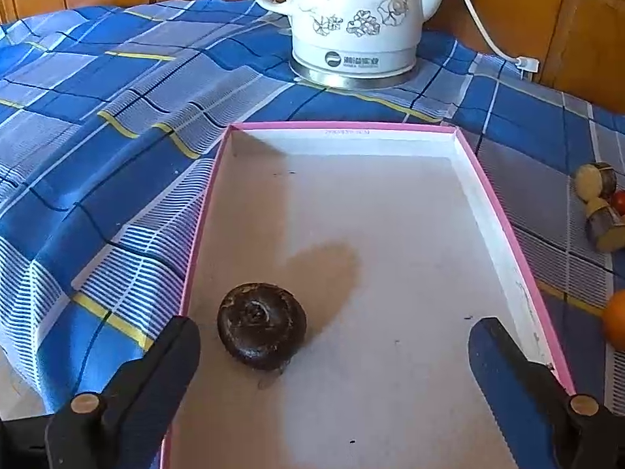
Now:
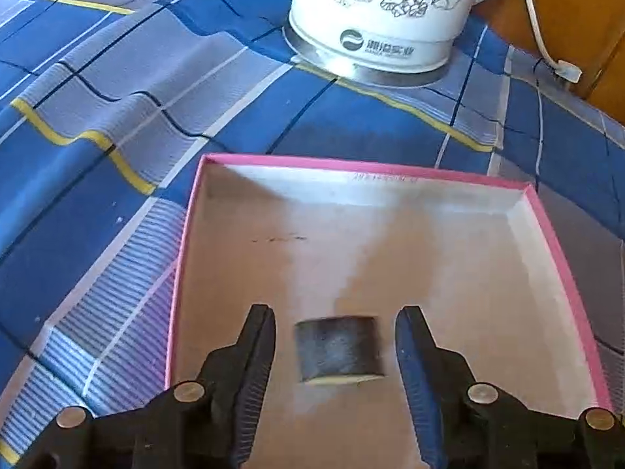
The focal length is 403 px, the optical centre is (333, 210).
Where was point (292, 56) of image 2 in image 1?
[295, 77]
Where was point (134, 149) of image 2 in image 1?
[186, 133]
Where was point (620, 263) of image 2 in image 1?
[566, 191]
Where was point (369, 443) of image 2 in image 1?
[330, 280]
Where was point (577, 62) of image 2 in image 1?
[535, 55]
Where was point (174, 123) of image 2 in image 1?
[212, 120]
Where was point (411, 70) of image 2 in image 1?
[381, 75]
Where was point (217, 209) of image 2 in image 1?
[239, 161]
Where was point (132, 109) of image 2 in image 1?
[184, 110]
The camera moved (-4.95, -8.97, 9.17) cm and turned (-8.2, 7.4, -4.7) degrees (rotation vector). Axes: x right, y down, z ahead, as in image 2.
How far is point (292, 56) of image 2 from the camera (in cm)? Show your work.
Match in image 1: (295, 77)
Lens distortion: too large to triangulate
Depth by eye ~ 30.8 cm
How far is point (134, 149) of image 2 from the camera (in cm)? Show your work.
Match in image 1: (186, 133)
Lens distortion: too large to triangulate
Depth by eye ~ 20.8 cm
